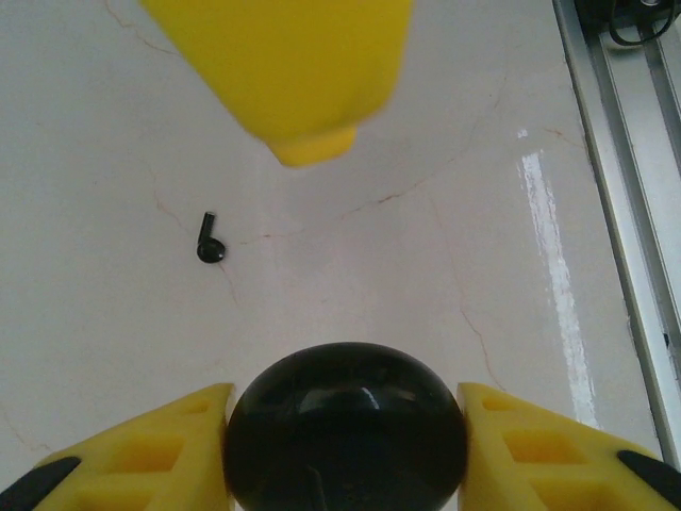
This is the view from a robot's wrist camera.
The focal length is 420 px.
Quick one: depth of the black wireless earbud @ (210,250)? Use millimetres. Looks like 253 mm.
